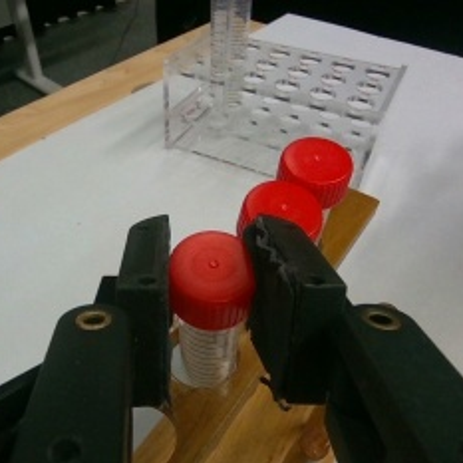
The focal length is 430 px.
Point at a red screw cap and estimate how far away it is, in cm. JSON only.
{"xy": [281, 199], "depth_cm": 9.5}
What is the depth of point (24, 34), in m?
1.612
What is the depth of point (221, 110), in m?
0.315
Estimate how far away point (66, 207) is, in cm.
31.1
